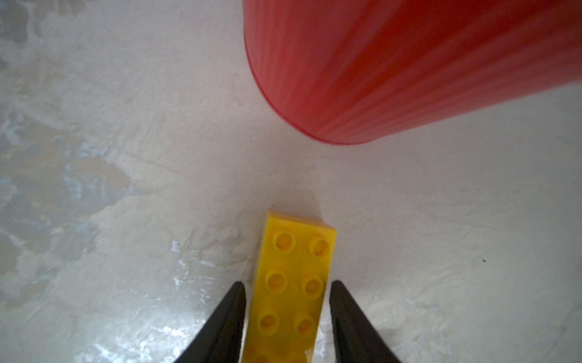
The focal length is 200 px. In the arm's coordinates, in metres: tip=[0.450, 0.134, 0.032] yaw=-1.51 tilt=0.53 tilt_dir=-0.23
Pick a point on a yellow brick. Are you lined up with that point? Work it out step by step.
Yellow brick: at (296, 251)
Spot straight below the gripper: (289, 296)
Offset right in the picture ≈ 0.002 m
Offset up in the picture ≈ 0.020 m
Picture right, in the arm's axes = (cos(yaw), sin(yaw)) = (cos(-1.51), sin(-1.51)) = (0.061, -0.998)
Picture up, in the arm's axes = (-sin(yaw), cos(yaw)) = (0.998, 0.061)
Move = offset right × picture right + offset up × picture up = 0.002 × (0.061, -0.998) + 0.020 × (0.998, 0.061) = (0.020, -0.001) m
Goal = tip + move = (0.450, 0.134) + (0.020, -0.001) = (0.470, 0.133) m
Length of the move = √(0.020² + (-0.001)²) = 0.02002 m
Lined up (within 0.02 m)? 0.02002 ≥ 0.02, so no
